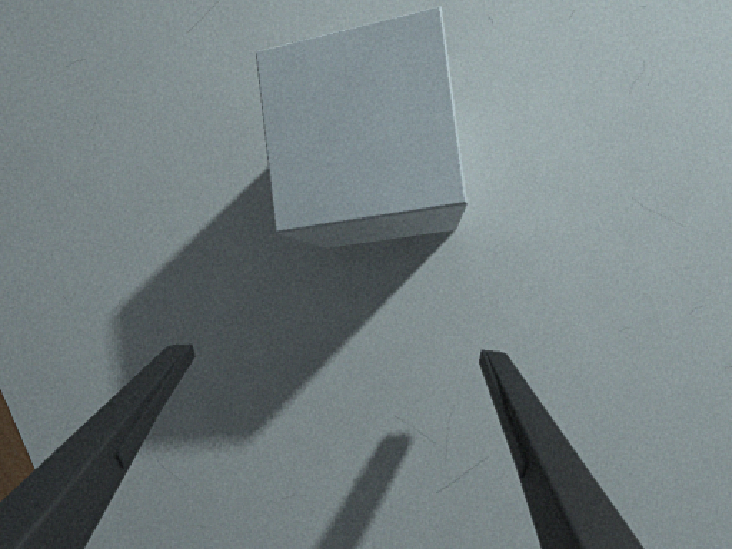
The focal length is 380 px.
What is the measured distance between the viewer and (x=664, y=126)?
0.118 meters

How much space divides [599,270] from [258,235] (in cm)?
11.7

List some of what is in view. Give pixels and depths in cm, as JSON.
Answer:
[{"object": "block", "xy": [363, 133], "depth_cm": 8.8}]

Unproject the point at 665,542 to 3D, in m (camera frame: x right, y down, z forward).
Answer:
(0.091, 0.082, 0.116)

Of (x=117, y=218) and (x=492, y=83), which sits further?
(x=117, y=218)

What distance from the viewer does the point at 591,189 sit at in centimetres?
12.1

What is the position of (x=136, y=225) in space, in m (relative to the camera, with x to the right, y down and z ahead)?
(-0.091, -0.020, 0.151)

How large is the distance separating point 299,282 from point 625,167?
4.46 inches

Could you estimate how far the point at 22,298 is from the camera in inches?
6.32

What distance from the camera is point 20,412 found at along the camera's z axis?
16.0cm

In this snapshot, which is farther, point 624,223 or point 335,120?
point 624,223

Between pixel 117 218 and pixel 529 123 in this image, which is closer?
pixel 529 123

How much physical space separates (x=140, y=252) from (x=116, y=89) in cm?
6.7

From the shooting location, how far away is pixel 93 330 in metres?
0.154

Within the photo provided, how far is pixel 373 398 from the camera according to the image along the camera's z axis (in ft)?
0.437

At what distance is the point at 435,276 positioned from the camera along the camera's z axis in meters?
0.130

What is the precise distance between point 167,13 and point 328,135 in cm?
11.5

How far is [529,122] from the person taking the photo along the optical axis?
0.125 metres
